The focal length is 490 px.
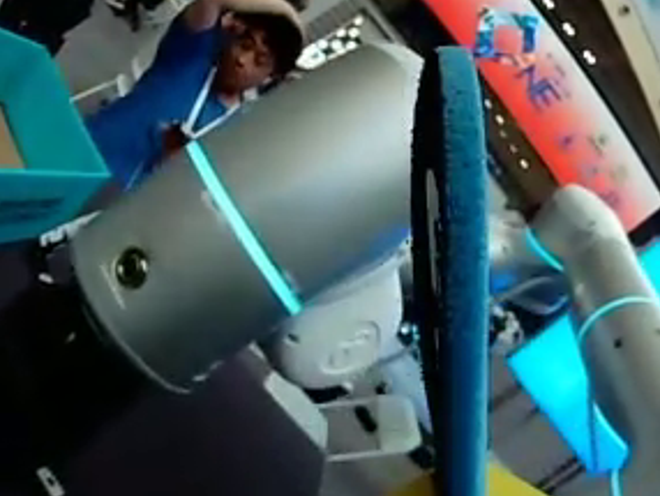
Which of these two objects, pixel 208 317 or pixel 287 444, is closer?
pixel 208 317

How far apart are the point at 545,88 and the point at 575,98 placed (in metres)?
0.505

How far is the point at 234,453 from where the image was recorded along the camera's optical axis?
2.505ft

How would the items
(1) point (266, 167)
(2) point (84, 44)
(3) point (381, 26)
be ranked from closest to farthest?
(1) point (266, 167) < (2) point (84, 44) < (3) point (381, 26)

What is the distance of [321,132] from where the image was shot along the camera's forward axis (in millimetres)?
196

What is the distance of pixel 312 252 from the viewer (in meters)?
0.201

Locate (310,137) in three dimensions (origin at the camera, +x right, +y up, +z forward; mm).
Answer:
(-9, 45, 196)

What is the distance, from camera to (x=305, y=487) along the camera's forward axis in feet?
2.818

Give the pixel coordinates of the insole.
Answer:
(448, 381)

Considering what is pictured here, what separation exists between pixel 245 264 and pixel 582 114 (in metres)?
7.892

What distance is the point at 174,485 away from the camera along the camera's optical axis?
0.590m

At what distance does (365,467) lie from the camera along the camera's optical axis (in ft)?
9.923

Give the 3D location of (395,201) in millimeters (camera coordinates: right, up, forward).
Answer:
(27, 19, 203)

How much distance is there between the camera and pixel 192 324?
19.8cm

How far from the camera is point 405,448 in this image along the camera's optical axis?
1.631m

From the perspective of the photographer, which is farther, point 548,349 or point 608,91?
point 608,91

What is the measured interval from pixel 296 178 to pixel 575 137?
781.2 centimetres
